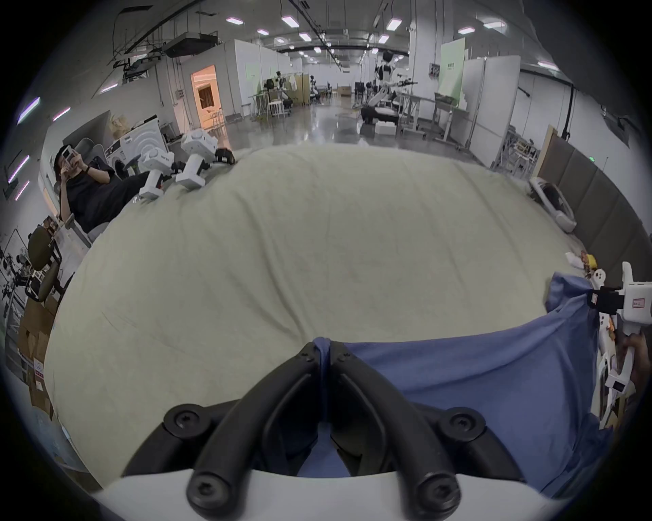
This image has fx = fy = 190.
distance from camera to point (414,215) in mm? Reply in plain English.
The camera is separated from point (414,215) by 352 millimetres.
In the actual world, point (210,338) is how far from point (292,219) in mm? Reply in plain English.
Straight-line distance, point (210,338) to point (292,219): 240 millimetres.
What's the depth to point (292,219) in mm? Reply in plain English.
Point (292,219) sits 345 millimetres from the camera.
